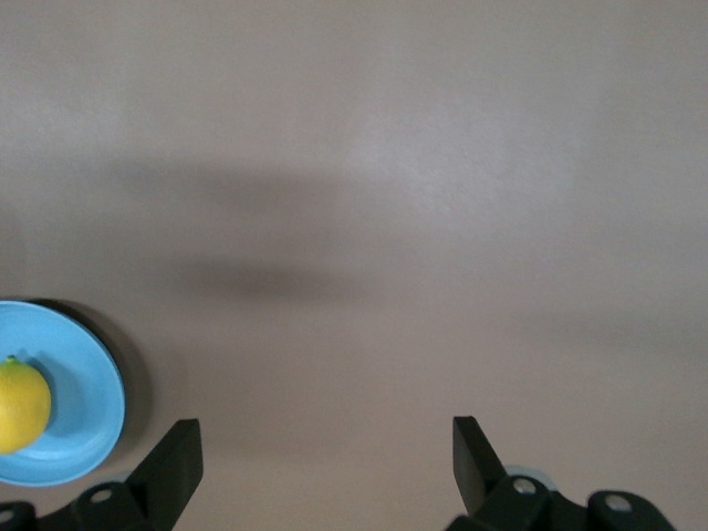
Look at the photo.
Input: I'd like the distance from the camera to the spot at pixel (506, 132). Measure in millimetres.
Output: 389 mm
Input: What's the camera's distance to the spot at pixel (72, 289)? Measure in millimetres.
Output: 423 mm
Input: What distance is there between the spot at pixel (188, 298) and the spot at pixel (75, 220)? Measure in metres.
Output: 0.129 m
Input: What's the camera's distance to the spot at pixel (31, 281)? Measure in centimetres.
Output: 42.1 cm
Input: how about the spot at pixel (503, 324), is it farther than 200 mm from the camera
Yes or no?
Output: yes
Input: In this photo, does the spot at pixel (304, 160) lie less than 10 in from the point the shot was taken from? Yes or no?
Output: no
